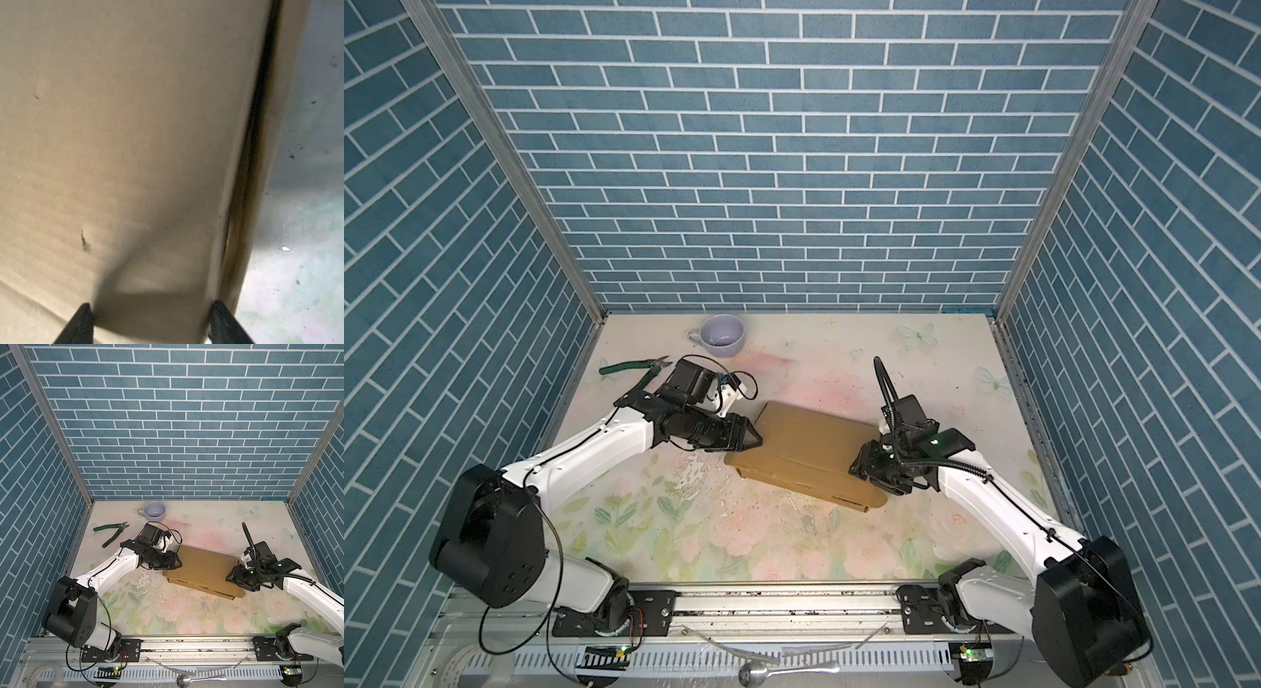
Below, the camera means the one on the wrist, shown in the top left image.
hand-cam up/down offset from the gripper axis to the box near (68,135) (centimeters; use signs: + is down) = -6.2
forward gap from the jaw tips along the approach axis to the box near (68,135) (centimeters) = 3.9
the box near (68,135) offset from gripper (L/R) (centimeters; use signs: + is right) = -3.6
